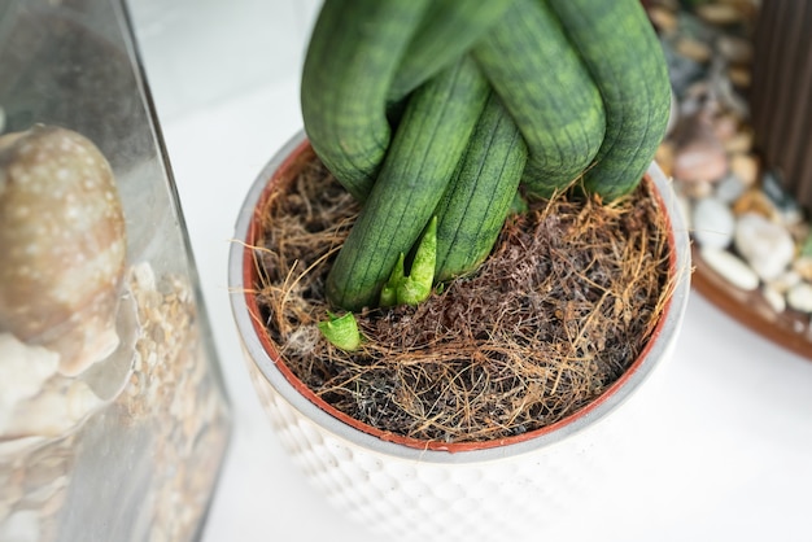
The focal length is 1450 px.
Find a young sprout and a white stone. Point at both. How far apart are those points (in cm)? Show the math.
Young sprout: pixel (420, 270), depth: about 36.6 cm
White stone: pixel (764, 245), depth: about 48.9 cm
Offset in the image plane: about 11.8 cm
Depth offset = 48.9 - 36.6 = 12.3 cm
Distance = sqrt(offset in the image plane^2 + depth offset^2) = sqrt(11.8^2 + 12.3^2) = 17.0 cm
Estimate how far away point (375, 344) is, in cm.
37.3
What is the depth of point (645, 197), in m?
0.40
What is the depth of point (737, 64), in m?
0.56
